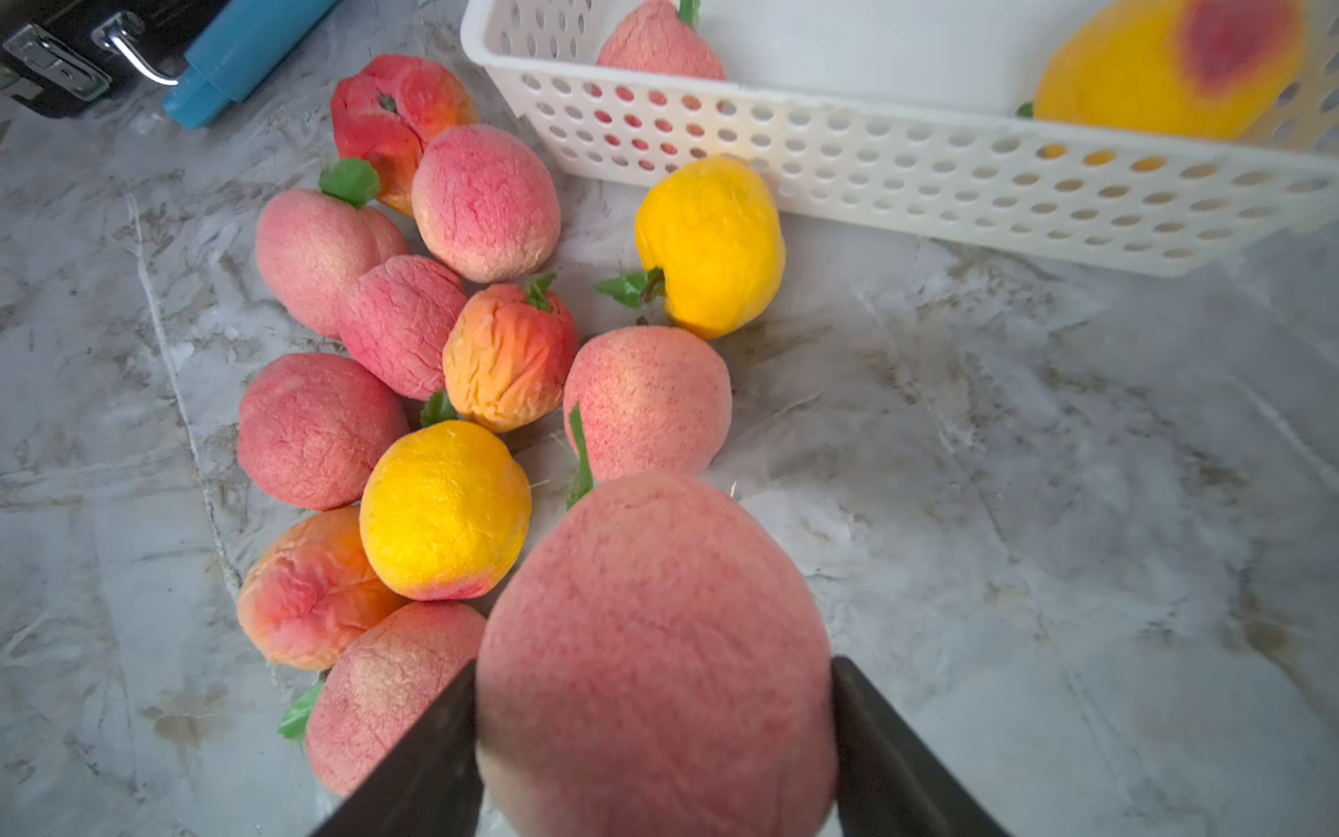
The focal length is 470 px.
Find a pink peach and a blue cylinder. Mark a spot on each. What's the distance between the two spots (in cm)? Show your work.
Pink peach: at (323, 242), depth ≈ 21.9 cm
Blue cylinder: at (253, 33), depth ≈ 30.3 cm
Gap in the image plane ≈ 18.8 cm
Depth gap = 30.3 - 21.9 = 8.4 cm
Total distance = √(gap in the image plane² + depth gap²) = √(18.8² + 8.4²) = 20.6 cm
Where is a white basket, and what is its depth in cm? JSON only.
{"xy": [950, 176], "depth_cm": 18.1}
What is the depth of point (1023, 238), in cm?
20.6
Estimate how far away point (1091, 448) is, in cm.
20.8
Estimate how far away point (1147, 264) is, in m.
0.203
